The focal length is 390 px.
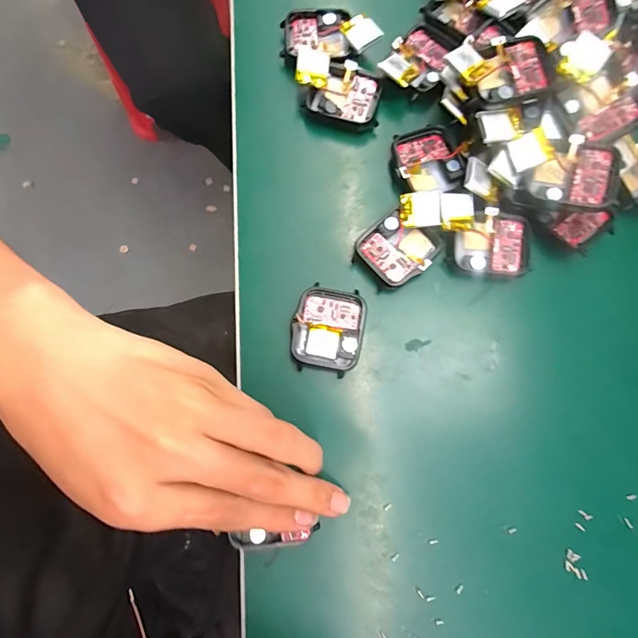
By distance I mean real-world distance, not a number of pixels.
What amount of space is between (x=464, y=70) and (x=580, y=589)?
10.69 inches

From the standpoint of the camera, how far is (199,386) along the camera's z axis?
171 mm

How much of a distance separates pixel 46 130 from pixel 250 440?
1271 millimetres

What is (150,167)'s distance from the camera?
3.295ft

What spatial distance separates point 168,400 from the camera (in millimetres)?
160

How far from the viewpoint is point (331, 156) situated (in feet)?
0.856

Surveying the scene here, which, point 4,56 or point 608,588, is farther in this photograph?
point 4,56

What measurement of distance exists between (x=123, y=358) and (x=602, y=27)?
312 millimetres

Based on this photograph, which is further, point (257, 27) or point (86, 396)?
point (257, 27)

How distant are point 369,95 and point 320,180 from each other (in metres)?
0.059

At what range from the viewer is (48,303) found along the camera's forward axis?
174 millimetres

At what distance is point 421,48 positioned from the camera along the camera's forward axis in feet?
0.806

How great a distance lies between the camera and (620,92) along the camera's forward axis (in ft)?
0.696

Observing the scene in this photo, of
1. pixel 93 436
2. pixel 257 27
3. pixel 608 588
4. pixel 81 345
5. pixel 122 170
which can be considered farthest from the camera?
pixel 122 170

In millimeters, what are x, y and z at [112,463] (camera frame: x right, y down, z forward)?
(-77, 53, 144)

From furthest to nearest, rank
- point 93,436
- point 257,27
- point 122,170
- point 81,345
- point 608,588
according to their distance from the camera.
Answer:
point 122,170 > point 257,27 > point 608,588 > point 81,345 > point 93,436

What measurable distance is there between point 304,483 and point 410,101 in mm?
231

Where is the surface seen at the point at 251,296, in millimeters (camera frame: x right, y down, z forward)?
(-52, -17, 303)

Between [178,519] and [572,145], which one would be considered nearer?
[178,519]

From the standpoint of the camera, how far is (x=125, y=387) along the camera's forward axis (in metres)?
0.161

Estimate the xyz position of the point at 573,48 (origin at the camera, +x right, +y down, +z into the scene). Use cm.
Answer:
(13.6, -14.5, 20.9)

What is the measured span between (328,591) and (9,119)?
1.338 meters

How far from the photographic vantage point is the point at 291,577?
219 millimetres
